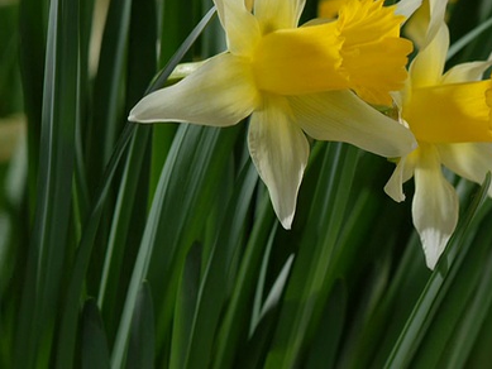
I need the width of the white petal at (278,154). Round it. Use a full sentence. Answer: The estimated width of the white petal at (278,154) is 1 centimeter.
